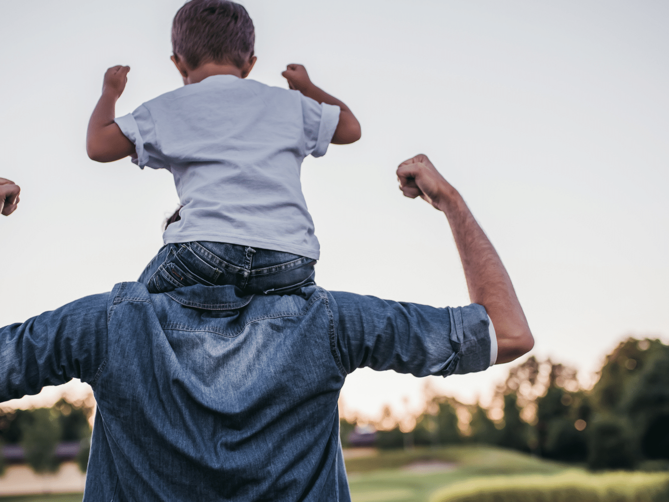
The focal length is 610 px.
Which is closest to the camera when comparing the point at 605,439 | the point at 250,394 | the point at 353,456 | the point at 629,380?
the point at 250,394

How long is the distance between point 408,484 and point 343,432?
23.6 metres

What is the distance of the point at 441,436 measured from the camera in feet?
205

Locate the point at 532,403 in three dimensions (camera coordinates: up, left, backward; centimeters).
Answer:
(-1397, -1808, -5679)

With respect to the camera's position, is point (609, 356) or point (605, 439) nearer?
point (605, 439)

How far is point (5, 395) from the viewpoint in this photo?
1.36m

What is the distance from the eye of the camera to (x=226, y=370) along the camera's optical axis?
1416 millimetres

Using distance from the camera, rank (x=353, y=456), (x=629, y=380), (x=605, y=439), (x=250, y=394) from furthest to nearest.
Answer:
1. (x=353, y=456)
2. (x=629, y=380)
3. (x=605, y=439)
4. (x=250, y=394)

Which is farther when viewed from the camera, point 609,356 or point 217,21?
point 609,356

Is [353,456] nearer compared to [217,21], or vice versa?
[217,21]

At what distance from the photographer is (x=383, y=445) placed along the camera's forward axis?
217ft

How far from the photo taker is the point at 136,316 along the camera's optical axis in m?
1.42

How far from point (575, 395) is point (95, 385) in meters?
59.1

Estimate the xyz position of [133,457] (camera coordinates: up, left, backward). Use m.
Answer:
(-0.48, 0.47, -1.39)

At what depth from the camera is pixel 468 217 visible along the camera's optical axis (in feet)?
5.79

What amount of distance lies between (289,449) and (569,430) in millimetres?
54376

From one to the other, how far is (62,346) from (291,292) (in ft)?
1.88

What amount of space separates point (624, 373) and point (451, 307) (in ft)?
178

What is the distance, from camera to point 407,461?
182ft

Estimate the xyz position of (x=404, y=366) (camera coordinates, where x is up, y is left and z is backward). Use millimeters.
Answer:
(-292, -176, -1539)

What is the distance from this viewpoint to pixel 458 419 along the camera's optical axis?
63039mm

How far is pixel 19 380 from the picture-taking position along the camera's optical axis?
135cm

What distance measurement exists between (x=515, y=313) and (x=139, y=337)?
0.94m
